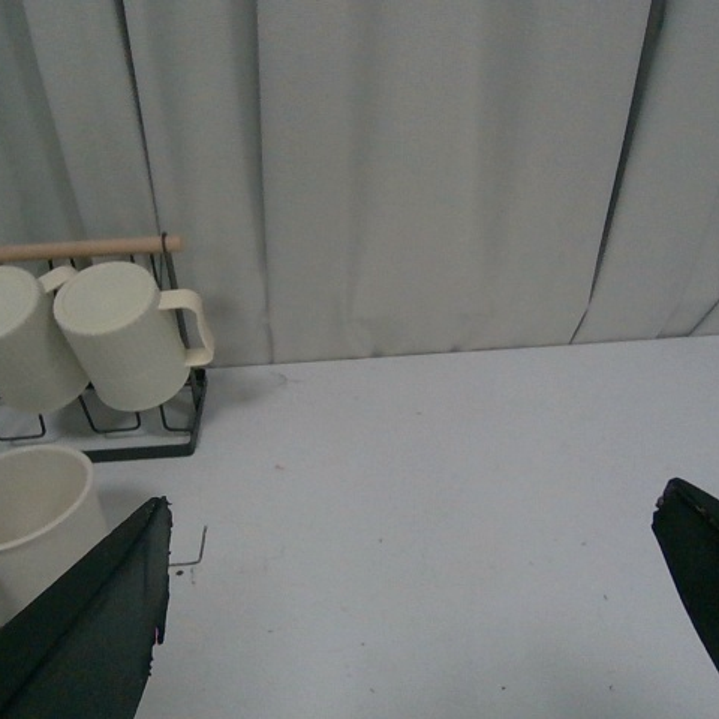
Test item: indicate whether the cup at (12,517) is located left or right of the gripper.
=> left
In gripper-forward terms, how far away is the cup at (12,517) from the tips, in cm?
=> 21.8 cm
